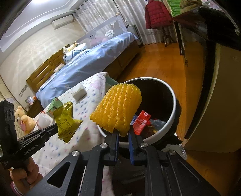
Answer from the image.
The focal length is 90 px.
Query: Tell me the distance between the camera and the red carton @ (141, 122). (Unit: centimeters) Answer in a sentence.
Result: The camera is 25.2 centimeters from the red carton @ (141, 122).
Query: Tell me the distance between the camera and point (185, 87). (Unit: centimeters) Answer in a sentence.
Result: The camera is 73.1 centimeters from point (185, 87).
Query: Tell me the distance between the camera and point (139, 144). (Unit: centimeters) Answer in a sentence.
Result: The camera is 7.6 centimeters from point (139, 144).
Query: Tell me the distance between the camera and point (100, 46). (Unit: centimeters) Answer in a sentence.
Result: The camera is 95.9 centimeters from point (100, 46).
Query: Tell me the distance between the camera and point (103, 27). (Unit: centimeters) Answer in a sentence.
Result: The camera is 149.2 centimeters from point (103, 27).
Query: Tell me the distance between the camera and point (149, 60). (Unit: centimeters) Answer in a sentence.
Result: The camera is 133.2 centimeters from point (149, 60).
